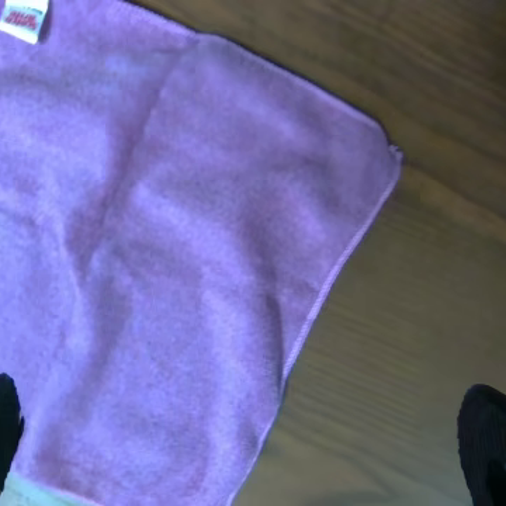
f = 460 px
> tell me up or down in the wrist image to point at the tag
up
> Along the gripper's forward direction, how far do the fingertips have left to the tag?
approximately 214 millimetres
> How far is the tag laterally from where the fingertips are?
left by 124 millimetres
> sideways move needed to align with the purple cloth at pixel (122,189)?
left by 68 millimetres
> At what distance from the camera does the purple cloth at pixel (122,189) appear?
approximately 268 millimetres
